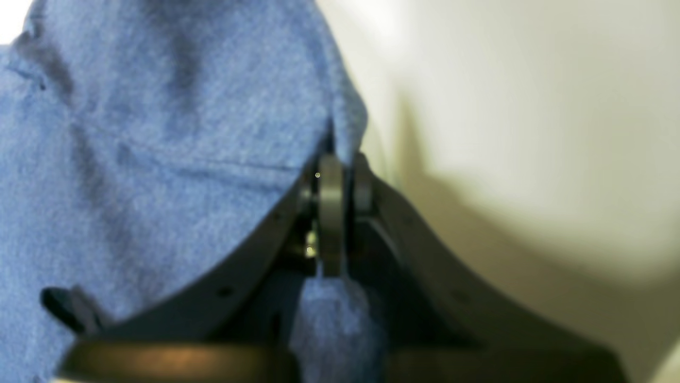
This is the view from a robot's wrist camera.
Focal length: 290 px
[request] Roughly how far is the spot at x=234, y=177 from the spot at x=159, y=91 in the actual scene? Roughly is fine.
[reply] Approx. 3 inches.
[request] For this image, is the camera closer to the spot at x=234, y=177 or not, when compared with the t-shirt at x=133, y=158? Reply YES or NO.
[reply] YES.
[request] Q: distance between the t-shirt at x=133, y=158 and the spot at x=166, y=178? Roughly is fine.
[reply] Approx. 1 inch.
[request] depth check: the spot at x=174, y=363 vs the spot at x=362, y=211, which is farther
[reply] The spot at x=362, y=211.
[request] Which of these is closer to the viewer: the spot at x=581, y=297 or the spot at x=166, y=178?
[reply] The spot at x=581, y=297.
